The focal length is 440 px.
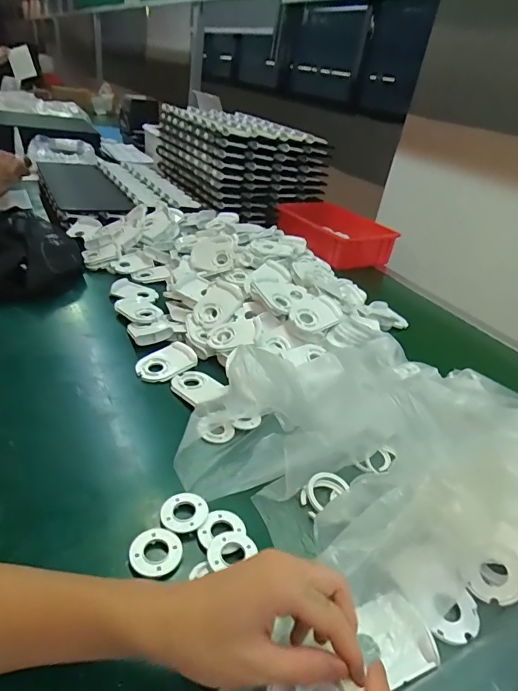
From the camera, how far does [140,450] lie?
481mm

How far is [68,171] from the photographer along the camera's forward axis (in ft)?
4.449

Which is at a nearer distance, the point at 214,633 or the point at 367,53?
the point at 214,633

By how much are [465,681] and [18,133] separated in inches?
67.12

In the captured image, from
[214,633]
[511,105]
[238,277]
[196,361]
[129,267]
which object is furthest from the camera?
[511,105]

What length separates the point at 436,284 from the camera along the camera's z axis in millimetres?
1842

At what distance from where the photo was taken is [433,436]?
50.8 centimetres

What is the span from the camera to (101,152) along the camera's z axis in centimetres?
166.6

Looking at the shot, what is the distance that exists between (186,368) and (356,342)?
25.4 cm

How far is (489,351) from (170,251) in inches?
31.60

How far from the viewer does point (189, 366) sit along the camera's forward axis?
2.052 ft

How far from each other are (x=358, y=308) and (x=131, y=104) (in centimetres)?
181.8

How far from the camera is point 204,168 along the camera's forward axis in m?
1.211

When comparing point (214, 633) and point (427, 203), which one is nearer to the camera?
point (214, 633)

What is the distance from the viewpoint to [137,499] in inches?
16.70

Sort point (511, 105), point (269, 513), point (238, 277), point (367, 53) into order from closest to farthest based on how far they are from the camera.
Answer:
1. point (269, 513)
2. point (238, 277)
3. point (511, 105)
4. point (367, 53)

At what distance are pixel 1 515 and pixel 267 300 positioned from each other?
0.443 metres

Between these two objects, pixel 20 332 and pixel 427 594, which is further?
pixel 20 332

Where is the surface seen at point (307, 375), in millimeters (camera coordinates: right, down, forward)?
(58, 35, 520)

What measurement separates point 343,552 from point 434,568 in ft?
0.278

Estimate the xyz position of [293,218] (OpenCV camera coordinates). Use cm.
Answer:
(9.5, -35.3, 121.1)

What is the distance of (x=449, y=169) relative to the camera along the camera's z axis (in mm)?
1574

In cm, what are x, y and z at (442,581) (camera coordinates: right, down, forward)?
(15.7, 20.2, 37.4)
